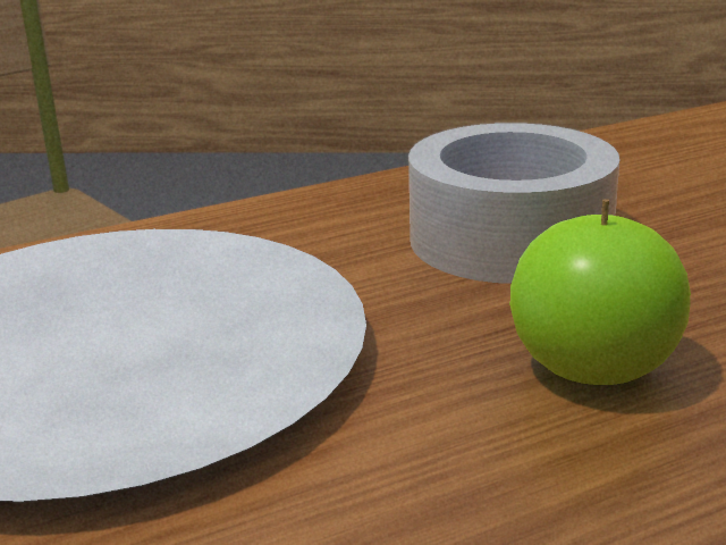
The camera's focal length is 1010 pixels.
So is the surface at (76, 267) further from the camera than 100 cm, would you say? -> no
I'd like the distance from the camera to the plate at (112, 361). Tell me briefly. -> About 43.6 cm.
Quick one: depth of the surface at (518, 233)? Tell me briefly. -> Roughly 48.6 cm from the viewpoint.
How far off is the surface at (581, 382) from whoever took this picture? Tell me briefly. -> Maybe 40.0 cm.
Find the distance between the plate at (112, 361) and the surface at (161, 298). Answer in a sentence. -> That's roughly 6.0 cm.
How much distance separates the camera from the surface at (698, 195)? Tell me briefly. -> 59.2 cm from the camera.
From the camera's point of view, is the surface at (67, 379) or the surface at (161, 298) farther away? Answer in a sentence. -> That would be the surface at (161, 298).
